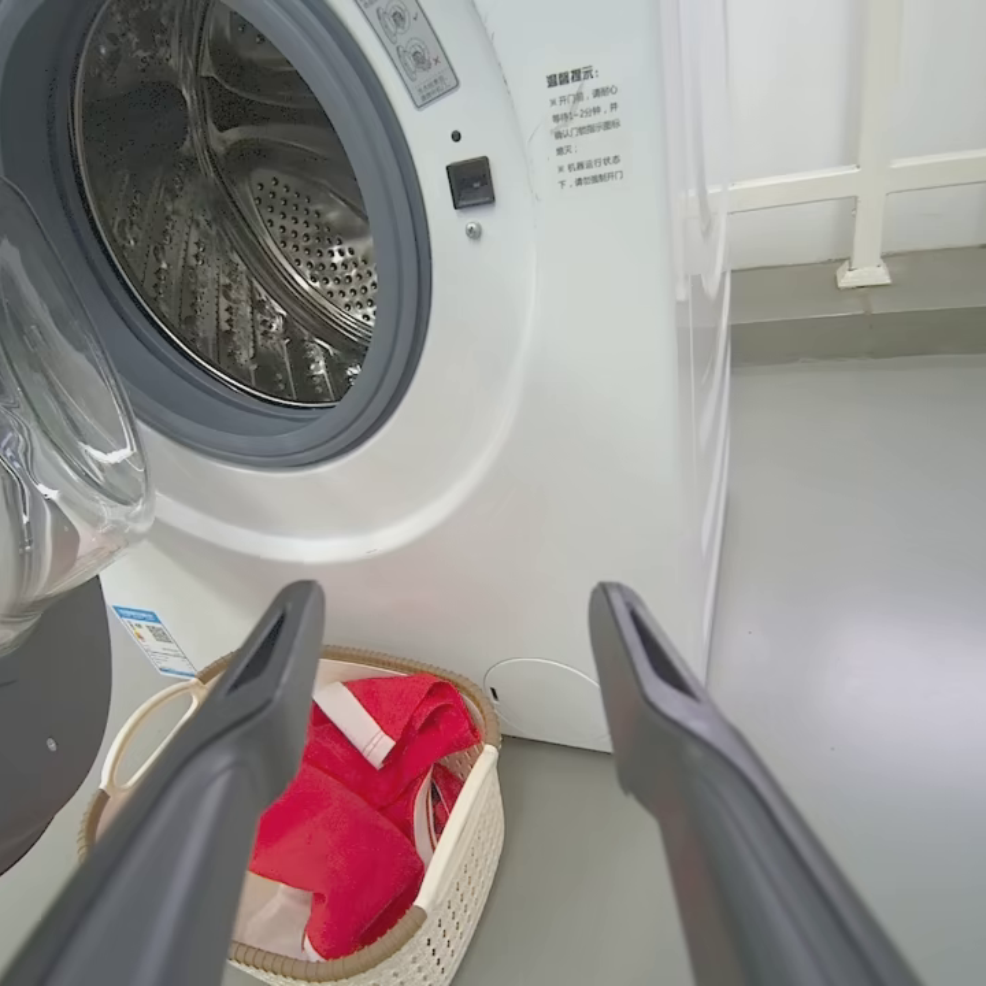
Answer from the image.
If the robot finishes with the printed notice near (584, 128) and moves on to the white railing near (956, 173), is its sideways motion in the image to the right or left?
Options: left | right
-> right
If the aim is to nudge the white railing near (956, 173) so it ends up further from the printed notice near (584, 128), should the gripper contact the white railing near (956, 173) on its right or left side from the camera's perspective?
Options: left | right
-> left
